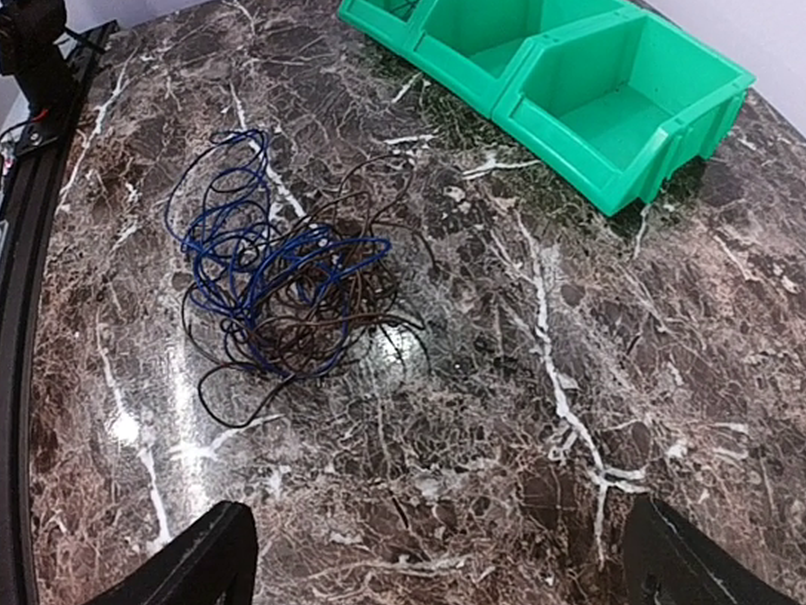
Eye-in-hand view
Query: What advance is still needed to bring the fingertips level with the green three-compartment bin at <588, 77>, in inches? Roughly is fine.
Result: In the gripper's forward direction, the gap from the tips to the green three-compartment bin at <588, 77> measures 14 in.
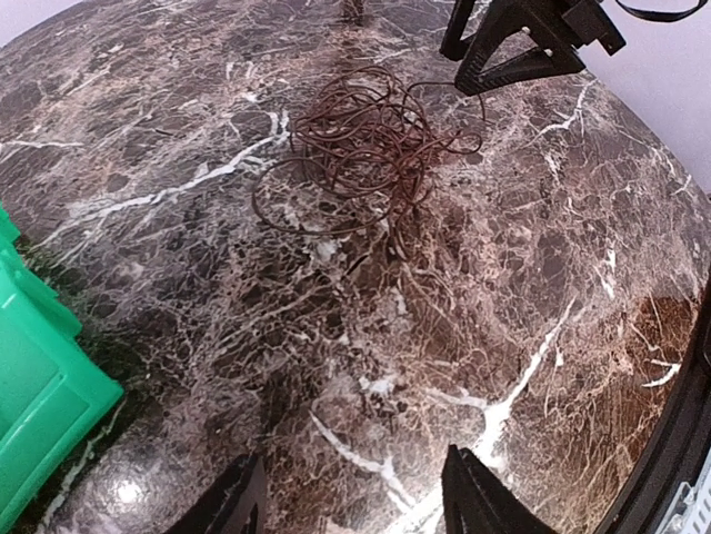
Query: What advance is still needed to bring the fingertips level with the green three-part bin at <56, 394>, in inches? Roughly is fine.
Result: In the gripper's forward direction, the gap from the tips to the green three-part bin at <56, 394> measures 1 in.
